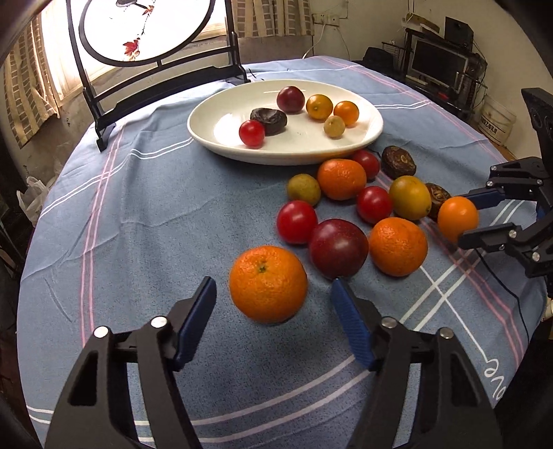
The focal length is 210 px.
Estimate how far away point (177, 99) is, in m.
0.399
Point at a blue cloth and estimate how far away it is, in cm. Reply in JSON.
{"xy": [139, 219], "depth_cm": 17.5}
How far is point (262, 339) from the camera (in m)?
0.115
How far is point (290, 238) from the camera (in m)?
0.145
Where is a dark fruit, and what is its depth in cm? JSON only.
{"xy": [338, 247], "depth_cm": 11.7}
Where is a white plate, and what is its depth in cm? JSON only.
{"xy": [216, 120], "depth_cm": 26.9}
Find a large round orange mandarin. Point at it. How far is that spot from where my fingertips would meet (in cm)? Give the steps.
Where the fingertips would meet: pixel (273, 282), depth ≈ 13.1 cm
Large round orange mandarin: pixel (268, 278), depth ≈ 10.6 cm
Forward = object depth − fingertip depth = 10.6 − 13.1 = -2.5 cm
Right of the fingertips ≈ -0.3 cm
Down from the fingertips ≈ -0.9 cm
Total distance = √(forward² + right² + down²) = √((-2.5)² + (-0.3)² + (-0.9)²) = 2.7 cm
